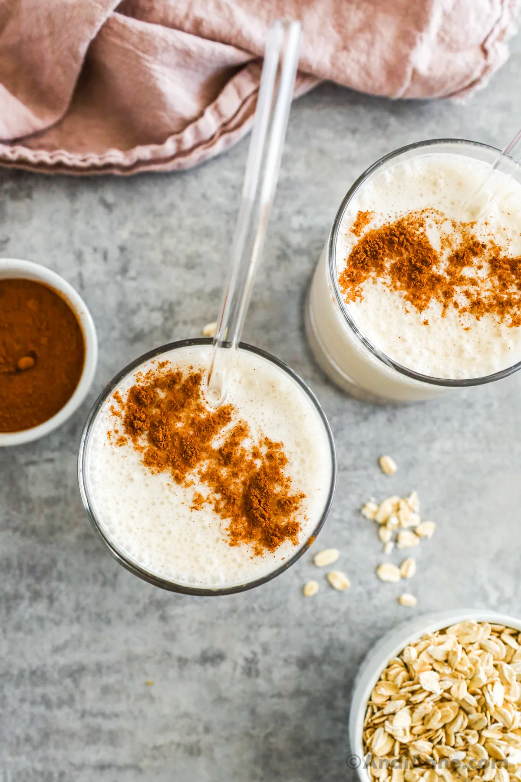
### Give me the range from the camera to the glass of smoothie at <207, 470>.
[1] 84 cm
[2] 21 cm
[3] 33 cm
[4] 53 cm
3

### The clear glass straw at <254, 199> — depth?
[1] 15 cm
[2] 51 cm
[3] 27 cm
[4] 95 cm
3

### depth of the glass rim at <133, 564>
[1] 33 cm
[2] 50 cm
1

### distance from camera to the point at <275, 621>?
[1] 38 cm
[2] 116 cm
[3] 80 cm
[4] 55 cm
1

